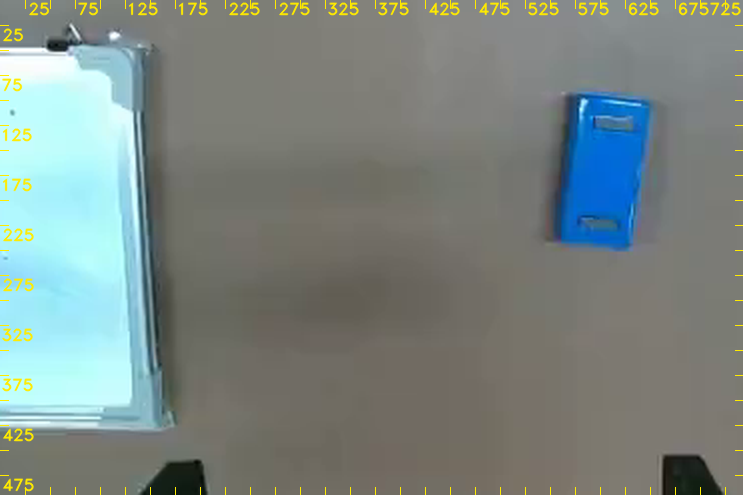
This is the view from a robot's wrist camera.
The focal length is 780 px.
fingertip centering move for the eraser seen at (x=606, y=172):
right: 93 millimeters and up: 22 millimeters
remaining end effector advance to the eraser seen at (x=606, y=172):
399 millimeters
